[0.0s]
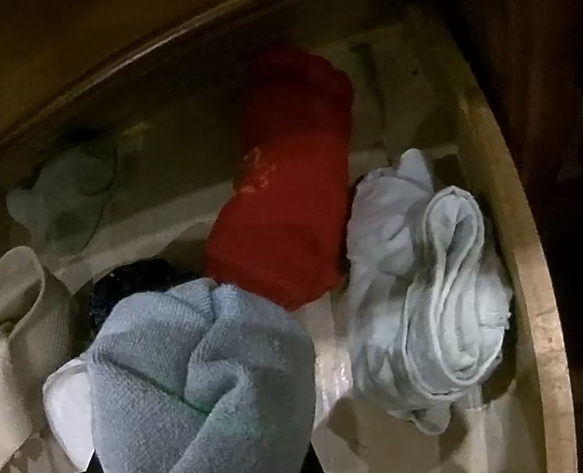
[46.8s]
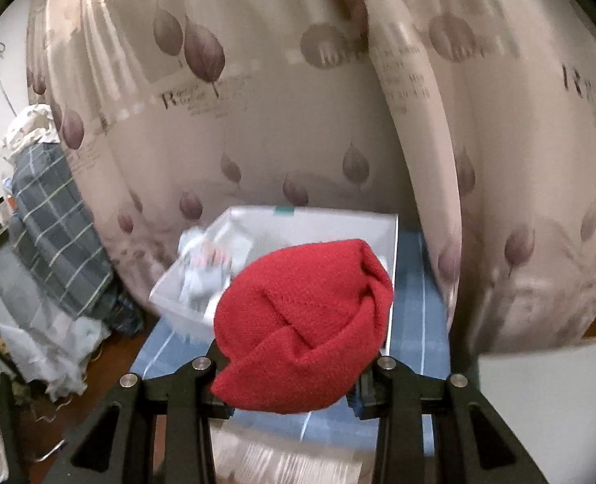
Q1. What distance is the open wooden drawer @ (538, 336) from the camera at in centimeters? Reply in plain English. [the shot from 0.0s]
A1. Depth: 12.4 cm.

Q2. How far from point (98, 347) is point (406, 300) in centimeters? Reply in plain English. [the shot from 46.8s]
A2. Close to 129.2 cm.

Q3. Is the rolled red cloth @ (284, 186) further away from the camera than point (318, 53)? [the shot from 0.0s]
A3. no

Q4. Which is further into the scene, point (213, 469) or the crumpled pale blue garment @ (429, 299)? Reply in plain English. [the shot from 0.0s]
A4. The crumpled pale blue garment @ (429, 299) is the more distant one.

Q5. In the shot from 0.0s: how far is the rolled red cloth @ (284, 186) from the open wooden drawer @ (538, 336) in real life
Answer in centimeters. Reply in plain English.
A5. ~11.0 cm

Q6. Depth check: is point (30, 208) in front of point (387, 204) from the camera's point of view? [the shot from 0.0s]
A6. no

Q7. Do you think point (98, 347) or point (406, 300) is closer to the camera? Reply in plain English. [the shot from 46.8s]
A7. Point (406, 300) is closer.

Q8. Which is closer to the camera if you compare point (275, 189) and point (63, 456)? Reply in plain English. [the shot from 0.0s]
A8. Point (275, 189), by the look of it.

